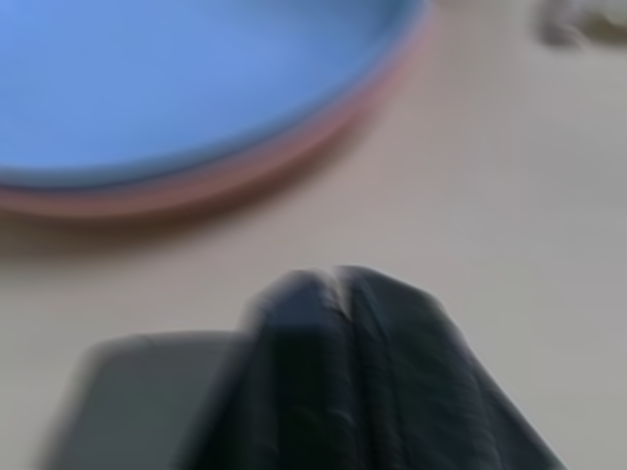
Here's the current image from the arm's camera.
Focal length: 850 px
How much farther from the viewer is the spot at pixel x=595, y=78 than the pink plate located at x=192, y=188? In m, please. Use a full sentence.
The distance from the camera to the spot at pixel x=595, y=78 exceeds that to the pink plate located at x=192, y=188 by 0.050 m.
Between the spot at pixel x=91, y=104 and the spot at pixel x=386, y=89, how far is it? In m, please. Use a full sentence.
The segment joining the spot at pixel x=386, y=89 and the spot at pixel x=91, y=104 has a length of 0.103 m.
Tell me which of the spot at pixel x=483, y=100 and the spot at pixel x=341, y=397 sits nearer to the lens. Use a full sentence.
Depth-wise, of the spot at pixel x=483, y=100 and the spot at pixel x=341, y=397, the nearer is the spot at pixel x=341, y=397.
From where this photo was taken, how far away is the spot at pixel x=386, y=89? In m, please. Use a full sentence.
The z-distance from the camera to the spot at pixel x=386, y=89 is 0.258 m.
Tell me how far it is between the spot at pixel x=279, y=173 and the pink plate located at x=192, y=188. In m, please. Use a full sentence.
The spot at pixel x=279, y=173 and the pink plate located at x=192, y=188 are 0.029 m apart.
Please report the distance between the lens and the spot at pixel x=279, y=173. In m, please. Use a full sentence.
The z-distance from the camera to the spot at pixel x=279, y=173 is 0.246 m.
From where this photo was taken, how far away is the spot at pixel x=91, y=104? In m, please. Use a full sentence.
The z-distance from the camera to the spot at pixel x=91, y=104 is 0.290 m.
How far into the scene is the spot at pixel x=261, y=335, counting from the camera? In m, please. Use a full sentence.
The distance from the camera to the spot at pixel x=261, y=335 is 0.077 m.
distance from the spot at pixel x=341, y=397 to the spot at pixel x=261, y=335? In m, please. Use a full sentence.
The distance of the spot at pixel x=341, y=397 from the spot at pixel x=261, y=335 is about 0.010 m.
